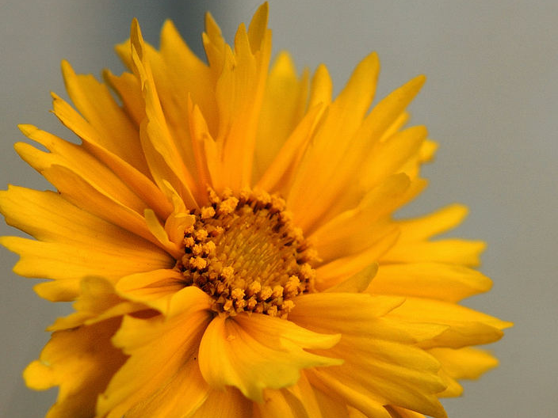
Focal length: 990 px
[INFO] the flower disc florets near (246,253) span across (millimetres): 13
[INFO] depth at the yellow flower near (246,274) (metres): 0.10
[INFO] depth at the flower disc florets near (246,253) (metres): 0.10
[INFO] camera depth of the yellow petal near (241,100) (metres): 0.09
